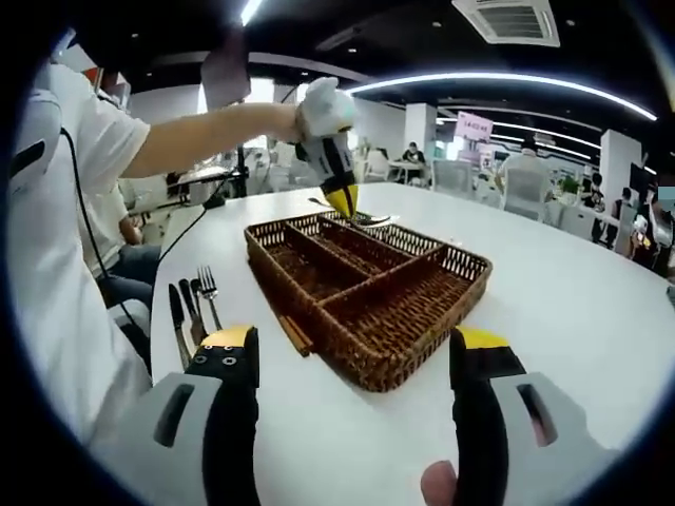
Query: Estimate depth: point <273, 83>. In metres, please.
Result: 3.442 m
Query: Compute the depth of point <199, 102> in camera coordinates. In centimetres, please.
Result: 275.3 cm
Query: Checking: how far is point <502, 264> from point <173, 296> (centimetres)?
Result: 58.8 cm
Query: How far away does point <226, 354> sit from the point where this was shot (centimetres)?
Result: 7.6 cm
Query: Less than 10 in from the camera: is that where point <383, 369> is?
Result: yes
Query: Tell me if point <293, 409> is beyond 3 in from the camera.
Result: yes
